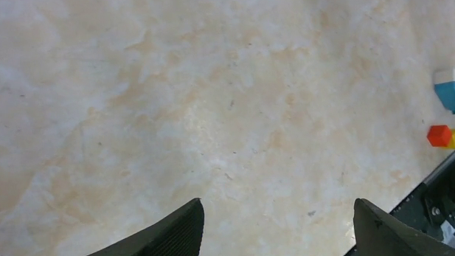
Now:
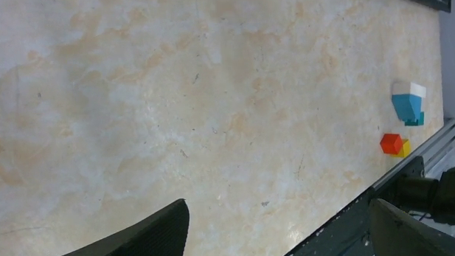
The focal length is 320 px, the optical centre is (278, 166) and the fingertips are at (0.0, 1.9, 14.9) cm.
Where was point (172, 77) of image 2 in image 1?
[209, 107]
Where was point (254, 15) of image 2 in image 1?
[280, 34]
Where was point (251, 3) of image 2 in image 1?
[274, 23]
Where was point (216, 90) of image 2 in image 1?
[251, 112]
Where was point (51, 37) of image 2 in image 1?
[104, 92]
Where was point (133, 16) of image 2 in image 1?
[168, 59]
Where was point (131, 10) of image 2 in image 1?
[166, 55]
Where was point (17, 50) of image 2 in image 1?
[79, 109]
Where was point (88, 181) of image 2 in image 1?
[147, 212]
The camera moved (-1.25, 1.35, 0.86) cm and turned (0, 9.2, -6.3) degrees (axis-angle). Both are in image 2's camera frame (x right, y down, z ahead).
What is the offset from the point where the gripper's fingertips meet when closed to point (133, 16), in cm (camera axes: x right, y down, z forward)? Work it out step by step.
In image 1: (168, 59)
Lens distortion: small, but the point shifts too little to triangulate reliably
Depth by eye ≈ 24.8 cm
Right of the camera ≈ -11.4 cm
Down from the camera ≈ -11.7 cm
From the fingertips = (right, down, depth) − fingertips = (-11.4, -11.7, 24.8) − (0.0, 1.9, 14.9) = (-11.4, -13.6, 9.9) cm
Would the fingertips close on that exact spot? no
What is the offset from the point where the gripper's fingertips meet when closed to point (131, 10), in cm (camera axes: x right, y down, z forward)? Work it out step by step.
In image 1: (166, 55)
Lens distortion: small
Without the rotation = (166, 55) rotated by (0, -9.2, 6.3) degrees = (119, 32)
Parallax in y = 32 − 10 = 22 px
Pixels from centre = 32 − 166 = -134 px
Depth = (focal length × move down − pixels from centre × move ahead) ÷ parallax = (320 × 1.35 − (-134) × 0.86) ÷ 22 = (432 − (-115.24)) ÷ 22 = 547.24 ÷ 22 = 24.9 cm
Right of the camera ≈ -11.6 cm
Down from the camera ≈ -12.2 cm
From the fingertips = (right, down, depth) − fingertips = (-11.6, -12.2, 24.9) − (0.0, 1.9, 14.9) = (-11.6, -14.1, 10.0) cm
Would the fingertips close on that exact spot? no
